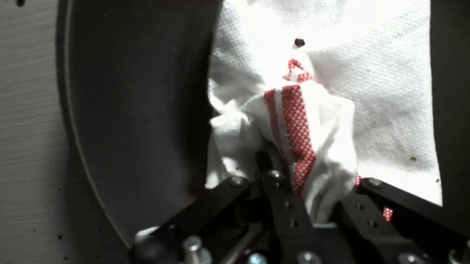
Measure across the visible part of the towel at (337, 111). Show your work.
Actual size ≈ 12.3 cm
Edge pixels: (214, 111), (431, 111)
Size in the image = 431 - 214 = 217 px
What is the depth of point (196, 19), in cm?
17.6
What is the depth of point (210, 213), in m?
0.10
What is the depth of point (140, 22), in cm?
16.4
